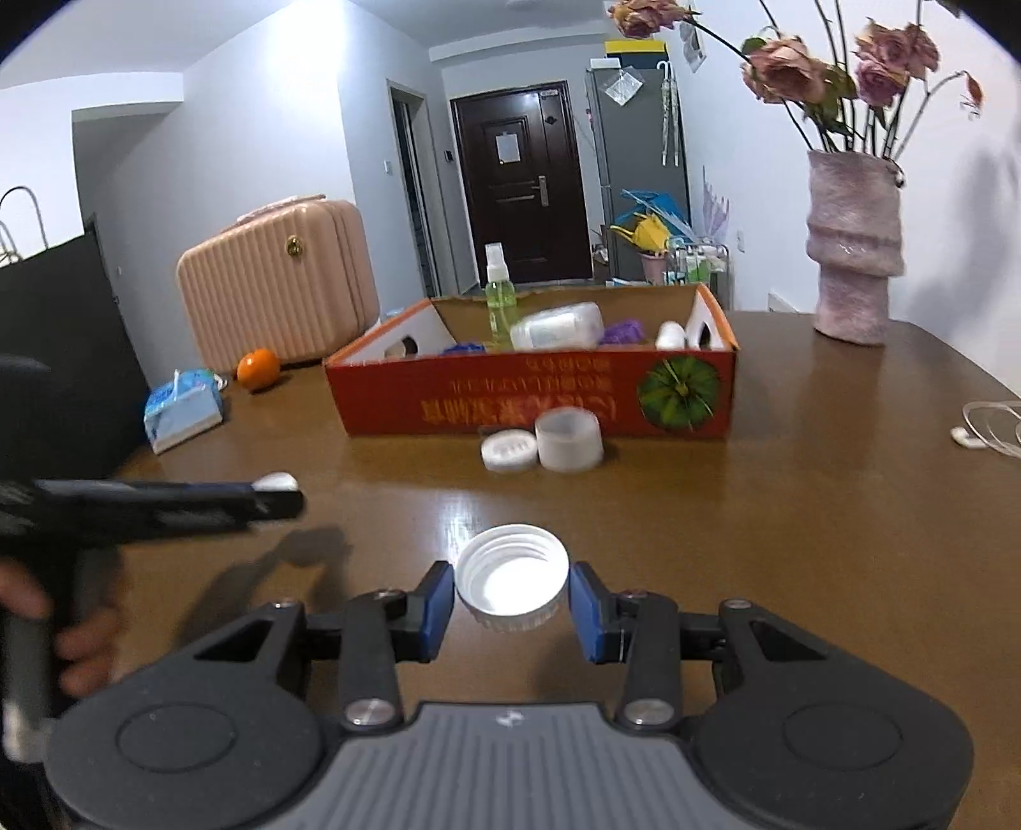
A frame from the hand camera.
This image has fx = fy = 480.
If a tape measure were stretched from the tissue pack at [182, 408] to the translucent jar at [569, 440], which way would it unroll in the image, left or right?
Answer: right
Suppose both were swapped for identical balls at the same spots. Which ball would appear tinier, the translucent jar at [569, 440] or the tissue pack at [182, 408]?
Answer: the tissue pack
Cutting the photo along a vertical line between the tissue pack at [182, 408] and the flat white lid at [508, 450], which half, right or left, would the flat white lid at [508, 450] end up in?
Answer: right
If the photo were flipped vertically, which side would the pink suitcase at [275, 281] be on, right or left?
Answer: left
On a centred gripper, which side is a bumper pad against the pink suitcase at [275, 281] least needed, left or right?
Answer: right
